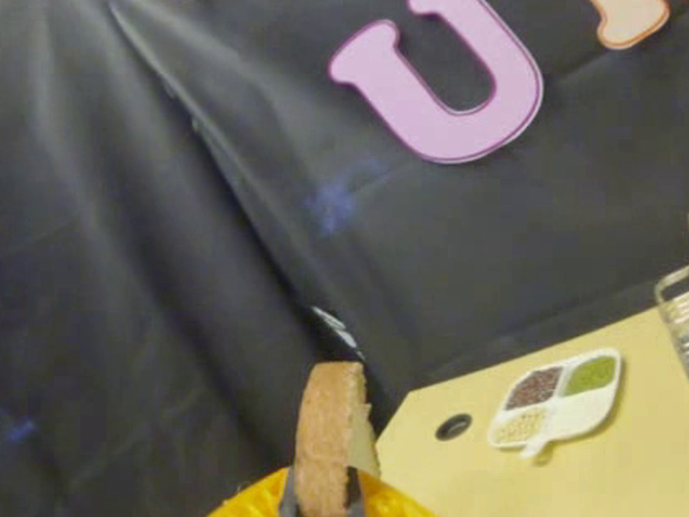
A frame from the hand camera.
<question>How far from the camera would you say pixel 219,222 is, in inches? Just the number.</question>
<answer>42.1</answer>
<question>Tell me whether pixel 545,412 is closer to the camera than pixel 537,96.</question>
<answer>yes</answer>
<question>Tell me how far into the scene pixel 151,59 sits, measured from the camera. Report lengths in inches. Just the number.</question>
<answer>44.8</answer>
<question>Estimate how far from the lens pixel 440,120 is. Report lengths in inches. Just the number.</question>
<answer>35.9</answer>
<question>Measure the straight-line distance from pixel 184,269 to pixel 151,59. Report lengths in inches. Just the number.</question>
<answer>23.7</answer>
<question>From this vantage point, how far off is pixel 184,269, in inches? Just the number.</question>
<answer>39.5</answer>
<question>How far apart are pixel 440,120 and pixel 545,412 in real space, point to point, in inches? Just the number.</question>
<answer>23.2</answer>
<question>Measure pixel 297,307 to pixel 537,96, straight line. Report lengths in inches. Just the number.</question>
<answer>25.9</answer>
